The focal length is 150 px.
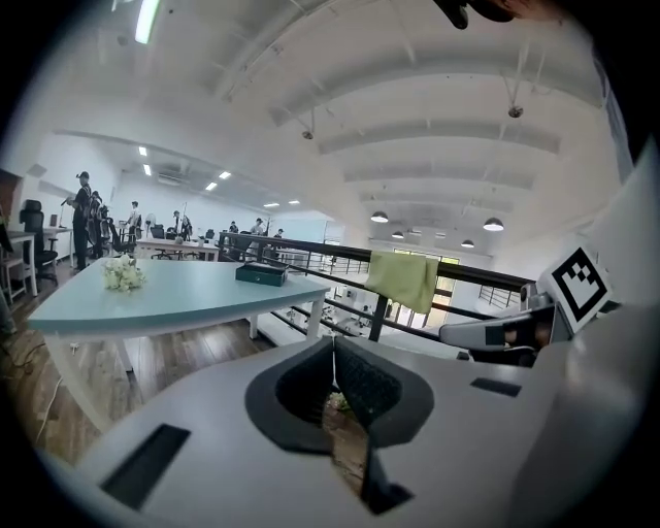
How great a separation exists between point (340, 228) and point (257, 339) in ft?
15.760

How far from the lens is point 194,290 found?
454mm

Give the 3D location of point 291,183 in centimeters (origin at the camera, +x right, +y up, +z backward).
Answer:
(-93.5, 190.9, -342.6)

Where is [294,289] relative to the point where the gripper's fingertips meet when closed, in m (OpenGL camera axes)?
(-0.189, -0.081, -0.652)

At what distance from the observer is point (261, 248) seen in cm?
165.9

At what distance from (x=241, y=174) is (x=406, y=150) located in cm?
368.8

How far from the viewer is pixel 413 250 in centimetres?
576.8

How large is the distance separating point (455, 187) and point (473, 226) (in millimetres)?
2289

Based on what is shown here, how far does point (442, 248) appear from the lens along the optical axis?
207.29 inches

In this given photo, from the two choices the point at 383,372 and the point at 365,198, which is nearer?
the point at 383,372

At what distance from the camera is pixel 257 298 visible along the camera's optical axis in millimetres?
541

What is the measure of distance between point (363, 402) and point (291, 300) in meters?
0.643

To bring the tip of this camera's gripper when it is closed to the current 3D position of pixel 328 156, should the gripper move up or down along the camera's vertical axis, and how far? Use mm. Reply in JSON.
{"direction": "up", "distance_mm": 3077}

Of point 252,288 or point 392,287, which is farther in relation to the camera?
point 392,287

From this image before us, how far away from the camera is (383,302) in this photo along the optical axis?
2.924ft

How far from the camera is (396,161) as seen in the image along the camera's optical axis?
11.447ft

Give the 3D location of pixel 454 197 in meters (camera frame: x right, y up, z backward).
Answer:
(3.805, 2.007, -3.833)

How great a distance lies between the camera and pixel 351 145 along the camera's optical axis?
3.195 metres

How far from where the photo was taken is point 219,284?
587 millimetres

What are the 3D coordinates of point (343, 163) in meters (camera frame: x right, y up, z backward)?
(0.395, 2.907, -4.090)

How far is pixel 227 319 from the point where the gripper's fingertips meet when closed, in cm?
49.0

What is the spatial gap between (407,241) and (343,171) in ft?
11.906

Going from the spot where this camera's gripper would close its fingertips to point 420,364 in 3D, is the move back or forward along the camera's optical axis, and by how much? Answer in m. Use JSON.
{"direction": "back", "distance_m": 0.052}

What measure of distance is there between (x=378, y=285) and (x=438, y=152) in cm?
391.6

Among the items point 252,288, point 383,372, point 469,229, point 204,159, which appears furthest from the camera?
point 469,229

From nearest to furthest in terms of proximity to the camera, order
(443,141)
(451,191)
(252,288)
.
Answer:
(252,288) < (443,141) < (451,191)

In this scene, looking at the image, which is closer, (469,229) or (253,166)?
(253,166)
